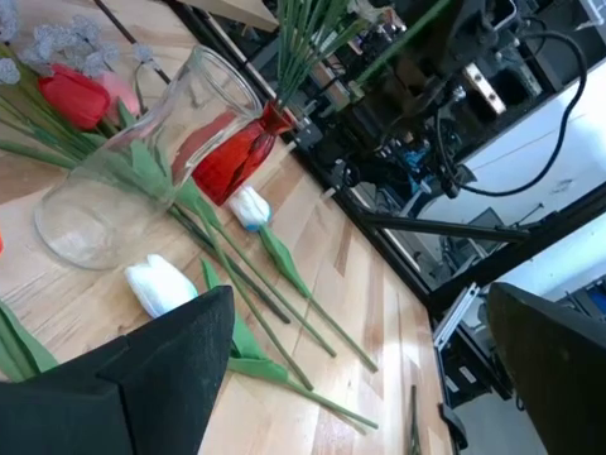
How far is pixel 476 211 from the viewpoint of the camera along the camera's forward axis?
503.9cm

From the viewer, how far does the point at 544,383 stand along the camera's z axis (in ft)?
0.26

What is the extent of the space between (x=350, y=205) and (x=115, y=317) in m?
0.56

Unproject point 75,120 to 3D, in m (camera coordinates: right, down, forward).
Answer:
(-0.162, -0.076, 0.301)

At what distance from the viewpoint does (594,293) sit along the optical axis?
444.5 cm

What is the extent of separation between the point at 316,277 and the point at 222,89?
326 millimetres

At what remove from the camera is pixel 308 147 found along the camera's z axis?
0.74m

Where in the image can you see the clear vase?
[136,171]

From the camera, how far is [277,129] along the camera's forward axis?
0.40 metres

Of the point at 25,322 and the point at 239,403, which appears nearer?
the point at 25,322

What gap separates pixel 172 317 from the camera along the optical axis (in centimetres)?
8.5

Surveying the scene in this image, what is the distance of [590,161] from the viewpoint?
4477mm

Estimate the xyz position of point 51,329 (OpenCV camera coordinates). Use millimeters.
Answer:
(-130, 53, 217)

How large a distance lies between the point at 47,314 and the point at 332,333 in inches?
11.38

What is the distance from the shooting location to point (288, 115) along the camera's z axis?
411 millimetres

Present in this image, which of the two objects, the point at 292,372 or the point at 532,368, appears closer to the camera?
the point at 532,368

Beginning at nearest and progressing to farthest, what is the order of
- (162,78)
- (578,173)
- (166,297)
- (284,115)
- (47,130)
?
(166,297) → (47,130) → (284,115) → (162,78) → (578,173)

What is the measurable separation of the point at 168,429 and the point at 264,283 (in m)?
0.33
